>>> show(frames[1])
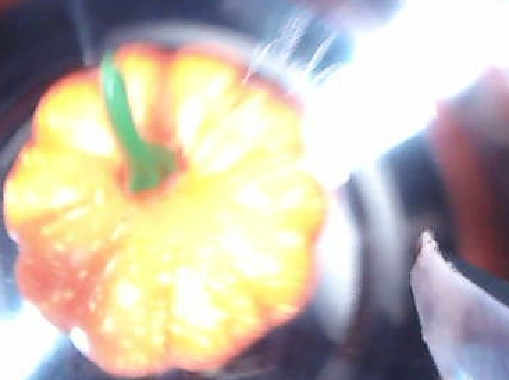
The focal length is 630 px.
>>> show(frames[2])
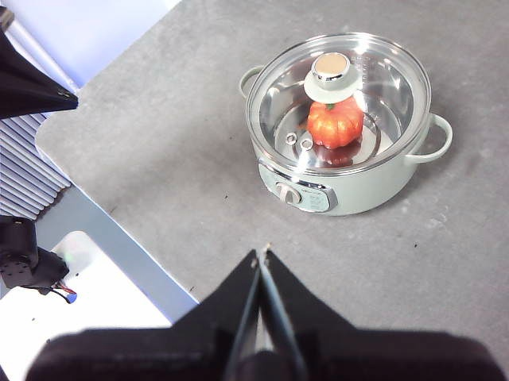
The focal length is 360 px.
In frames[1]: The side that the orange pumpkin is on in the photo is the left.
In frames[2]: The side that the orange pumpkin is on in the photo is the right.
